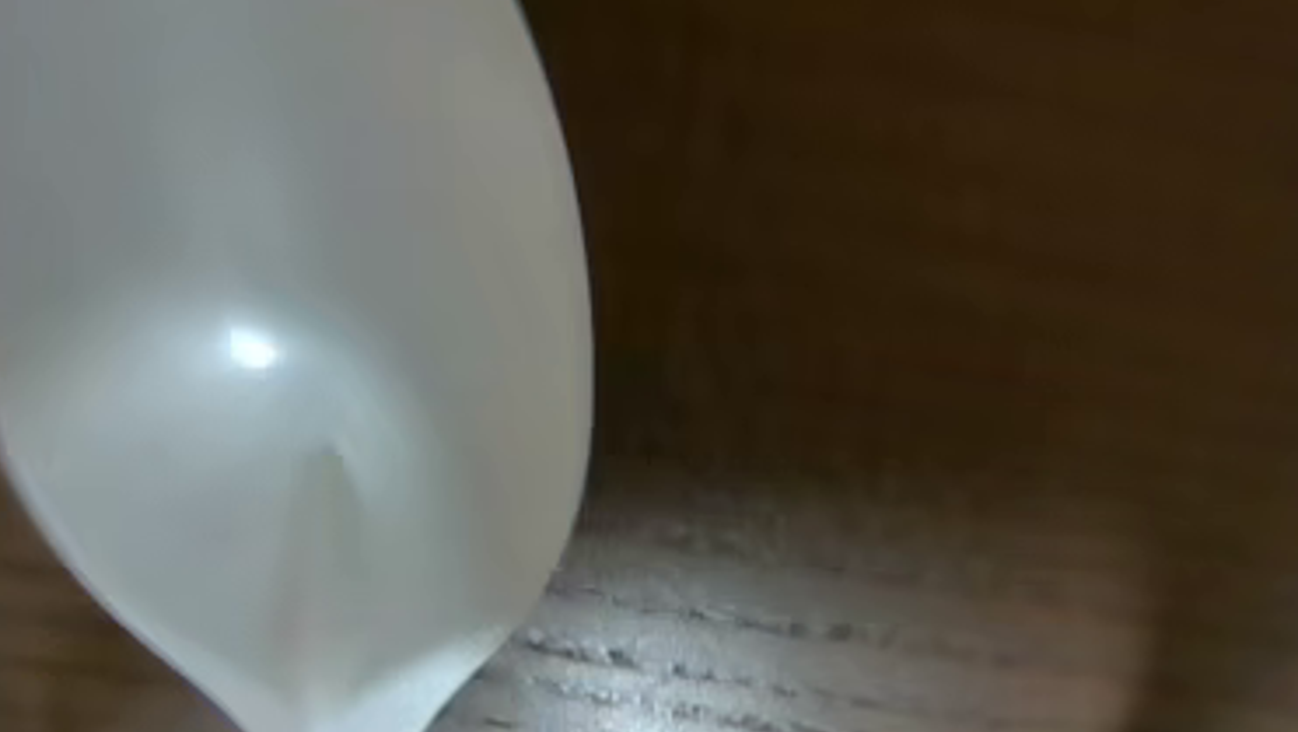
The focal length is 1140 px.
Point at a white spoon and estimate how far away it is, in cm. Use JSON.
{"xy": [243, 162], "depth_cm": 7.1}
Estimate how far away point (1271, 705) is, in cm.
9.3
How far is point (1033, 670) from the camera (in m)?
0.091
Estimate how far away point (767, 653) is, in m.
0.090
